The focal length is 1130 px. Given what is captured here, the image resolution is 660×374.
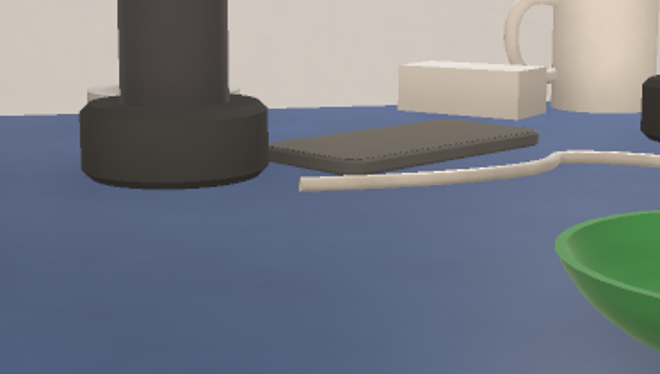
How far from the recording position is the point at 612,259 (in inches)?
12.55

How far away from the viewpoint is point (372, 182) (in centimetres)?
50.2

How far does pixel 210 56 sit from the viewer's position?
518 mm

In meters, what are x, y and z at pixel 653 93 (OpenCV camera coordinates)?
(0.182, -0.053, 0.634)

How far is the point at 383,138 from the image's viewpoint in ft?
1.974

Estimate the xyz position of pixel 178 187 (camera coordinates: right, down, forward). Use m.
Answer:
(-0.067, 0.000, 0.505)

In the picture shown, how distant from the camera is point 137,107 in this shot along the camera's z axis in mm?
513

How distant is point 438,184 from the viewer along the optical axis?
0.512 meters

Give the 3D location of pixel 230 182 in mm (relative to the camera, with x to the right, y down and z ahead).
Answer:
(-45, -2, 515)

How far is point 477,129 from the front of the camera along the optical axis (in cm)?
63.4

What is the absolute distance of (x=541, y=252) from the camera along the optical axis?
0.393m

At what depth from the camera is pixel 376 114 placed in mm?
762
